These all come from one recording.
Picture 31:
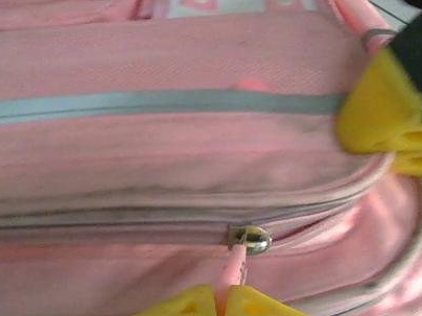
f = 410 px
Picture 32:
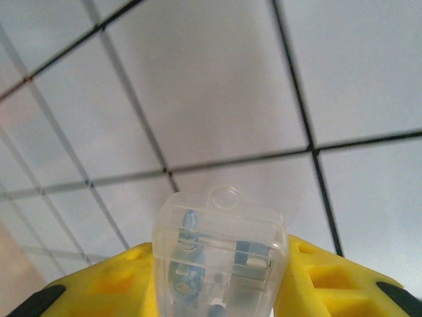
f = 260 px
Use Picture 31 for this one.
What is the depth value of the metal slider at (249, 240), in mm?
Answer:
137 mm
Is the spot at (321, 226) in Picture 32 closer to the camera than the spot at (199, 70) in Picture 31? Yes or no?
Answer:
yes
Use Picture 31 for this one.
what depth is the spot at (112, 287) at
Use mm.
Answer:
135 mm
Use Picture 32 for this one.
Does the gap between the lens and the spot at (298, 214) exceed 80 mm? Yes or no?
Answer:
yes
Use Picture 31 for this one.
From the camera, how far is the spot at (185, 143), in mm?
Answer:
161 mm
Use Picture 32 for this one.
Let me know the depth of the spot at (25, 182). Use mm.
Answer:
304 mm
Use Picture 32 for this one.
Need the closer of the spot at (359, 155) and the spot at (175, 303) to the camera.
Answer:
the spot at (175, 303)
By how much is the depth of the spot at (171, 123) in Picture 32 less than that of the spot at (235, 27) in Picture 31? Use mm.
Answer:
59 mm
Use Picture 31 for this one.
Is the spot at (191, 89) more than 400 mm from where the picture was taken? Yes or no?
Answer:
no
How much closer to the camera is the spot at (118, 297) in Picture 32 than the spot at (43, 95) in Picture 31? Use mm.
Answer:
121 mm
